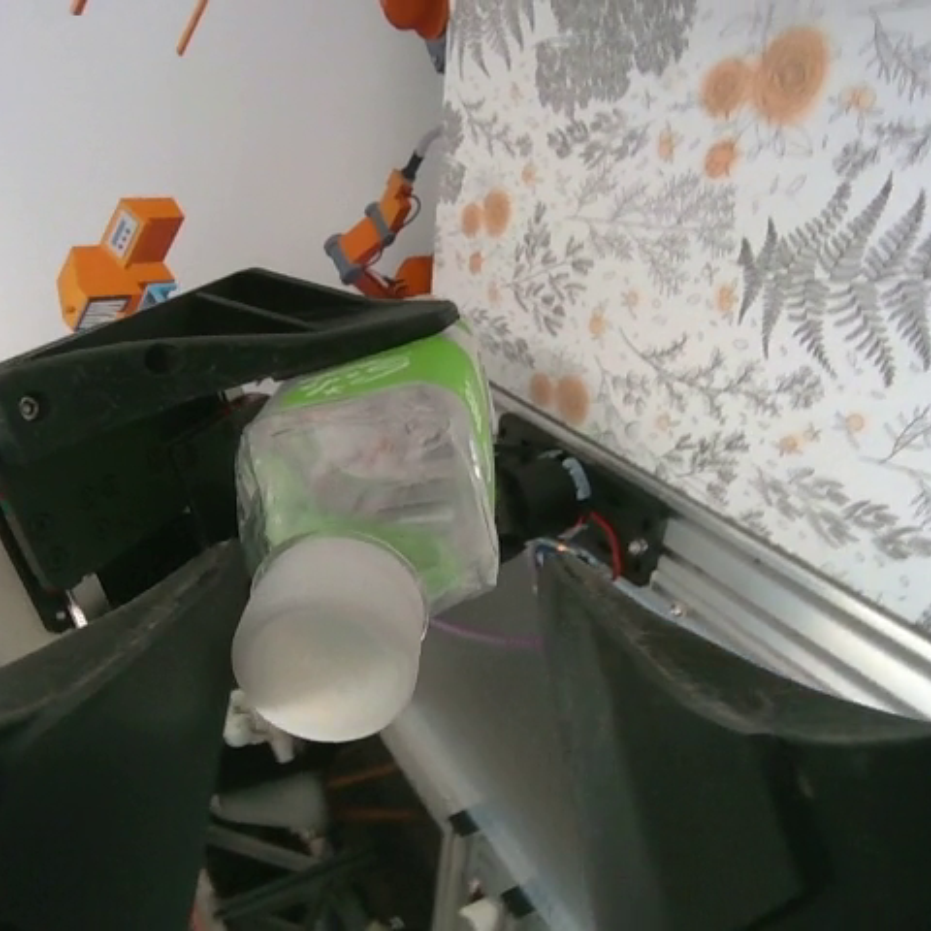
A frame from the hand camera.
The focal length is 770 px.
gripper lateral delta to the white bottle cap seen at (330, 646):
0.009 m to the left
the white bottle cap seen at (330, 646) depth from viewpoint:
0.123 m
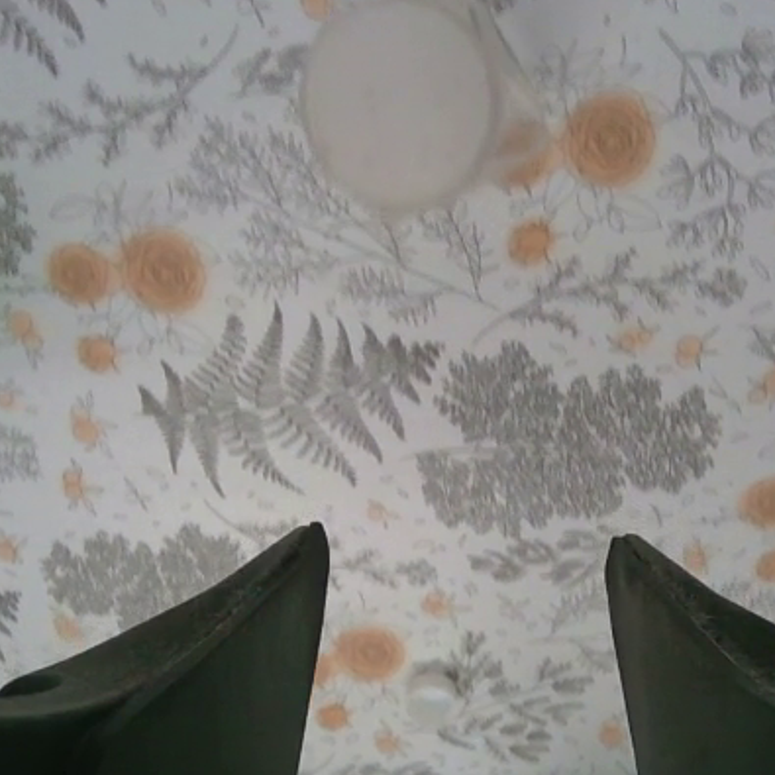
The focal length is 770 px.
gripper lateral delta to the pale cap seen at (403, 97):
0.012 m to the left
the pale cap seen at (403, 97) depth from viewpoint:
0.145 m
